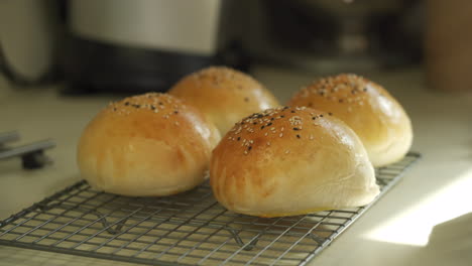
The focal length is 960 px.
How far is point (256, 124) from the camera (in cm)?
60.6
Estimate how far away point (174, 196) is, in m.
0.642
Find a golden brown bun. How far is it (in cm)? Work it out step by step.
Position in the image: (290, 164)
Edge pixels: (210, 164), (371, 164)
Apparent size = 371 − 210 = 161 px
True size ≈ 9.8 cm
Depth = focal length × true size ÷ apparent size = 960 × 9.8 ÷ 161 = 58.4 cm
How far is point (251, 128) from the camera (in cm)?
60.4
